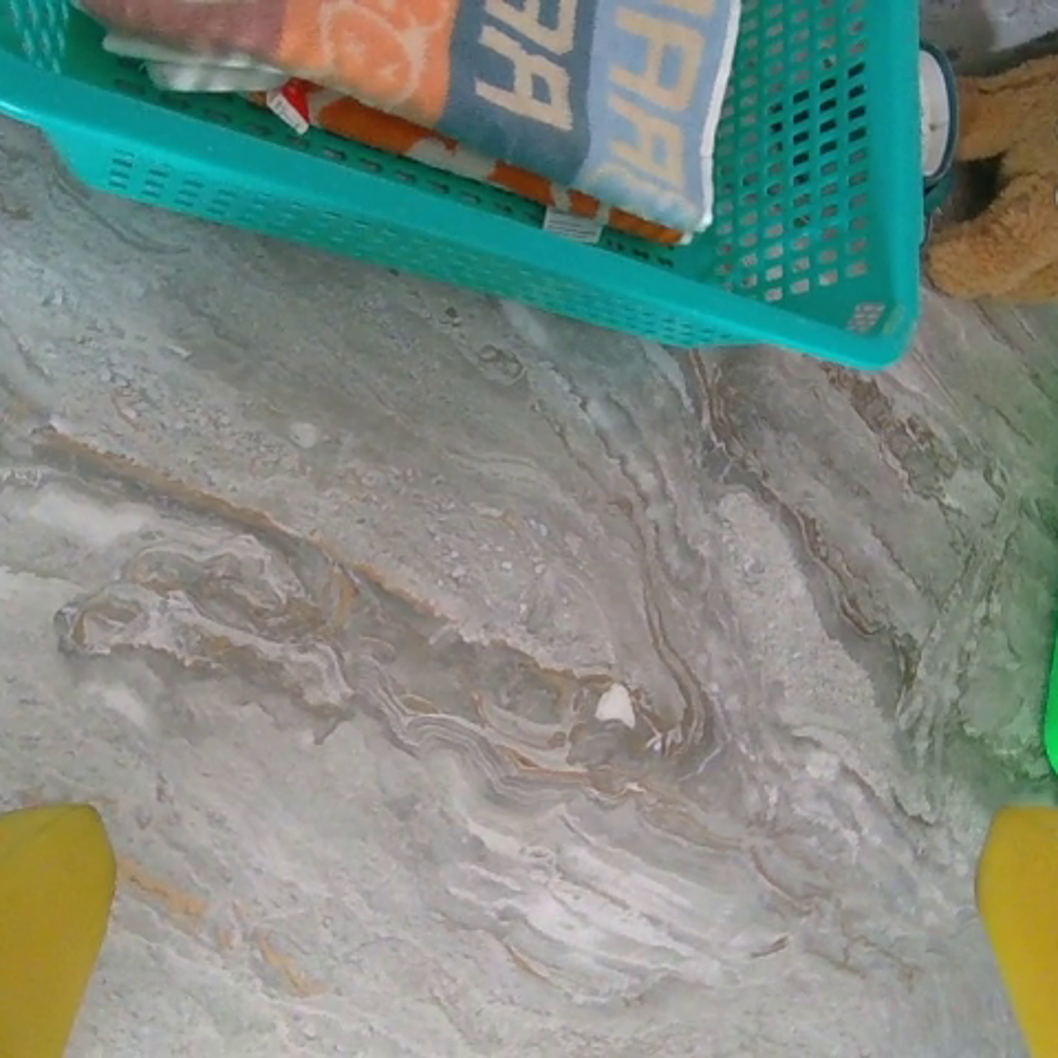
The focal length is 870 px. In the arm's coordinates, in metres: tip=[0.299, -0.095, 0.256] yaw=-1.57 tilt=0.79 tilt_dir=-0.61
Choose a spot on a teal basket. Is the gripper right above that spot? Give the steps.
Teal basket: pixel (479, 241)
Where the gripper would land: (194, 734)
Offset right in the picture ≈ 0.054 m
Offset up in the picture ≈ 0.148 m
Picture right, in the arm's axes = (cos(yaw), sin(yaw)) = (cos(-1.57), sin(-1.57)) = (0.001, -1.000)
Picture up, in the arm's axes = (-sin(yaw), cos(yaw)) = (1.000, 0.001)
Move = offset right · picture right + offset up · picture up = 0.054 · (0.001, -1.000) + 0.148 · (1.000, 0.001) = (0.148, -0.054) m
Target = tip + move = (0.299, -0.095) + (0.148, -0.054) = (0.447, -0.149) m
Distance to move = √(0.148² + (-0.054)²) = 0.158 m
Lined up (within 0.02 m)? 0.158 ≥ 0.02, so no
